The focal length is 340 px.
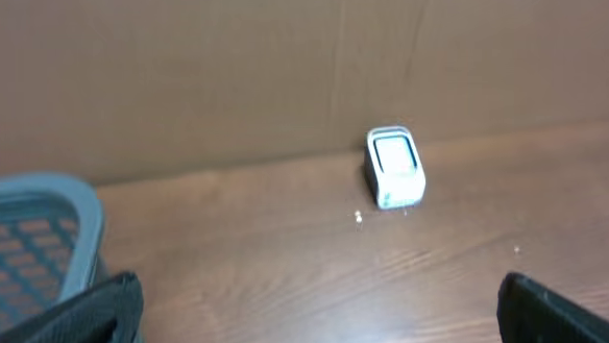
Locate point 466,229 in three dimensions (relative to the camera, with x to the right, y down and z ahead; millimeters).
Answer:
(295, 106, 605)

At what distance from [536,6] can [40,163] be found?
92.5 cm

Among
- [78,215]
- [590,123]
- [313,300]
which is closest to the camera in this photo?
[78,215]

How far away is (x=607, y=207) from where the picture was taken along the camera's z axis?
0.64 meters

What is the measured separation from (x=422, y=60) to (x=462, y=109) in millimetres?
176

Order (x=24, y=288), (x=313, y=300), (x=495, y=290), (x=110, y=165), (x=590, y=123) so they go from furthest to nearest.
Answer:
(x=590, y=123) → (x=110, y=165) → (x=313, y=300) → (x=24, y=288) → (x=495, y=290)

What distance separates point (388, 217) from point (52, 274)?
0.49 meters

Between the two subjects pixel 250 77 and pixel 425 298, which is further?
pixel 250 77

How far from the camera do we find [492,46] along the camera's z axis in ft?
2.00

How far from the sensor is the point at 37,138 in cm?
58.8

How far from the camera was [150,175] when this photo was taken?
67.9 cm

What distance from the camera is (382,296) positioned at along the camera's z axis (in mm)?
522

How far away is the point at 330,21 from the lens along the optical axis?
0.53 metres

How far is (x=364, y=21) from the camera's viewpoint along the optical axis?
53.5 cm

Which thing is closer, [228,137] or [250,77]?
[250,77]

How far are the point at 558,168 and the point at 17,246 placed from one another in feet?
3.02

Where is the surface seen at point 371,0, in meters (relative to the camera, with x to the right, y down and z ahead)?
(0.103, -0.261, 0.512)

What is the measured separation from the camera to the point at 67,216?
0.30 meters

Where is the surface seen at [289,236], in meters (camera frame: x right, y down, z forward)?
(-0.026, 0.112, 0.592)

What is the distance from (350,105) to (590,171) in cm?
55.1

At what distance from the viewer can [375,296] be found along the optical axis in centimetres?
52.1

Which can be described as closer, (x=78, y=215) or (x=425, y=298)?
(x=78, y=215)

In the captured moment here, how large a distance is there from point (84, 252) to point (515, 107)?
826 millimetres
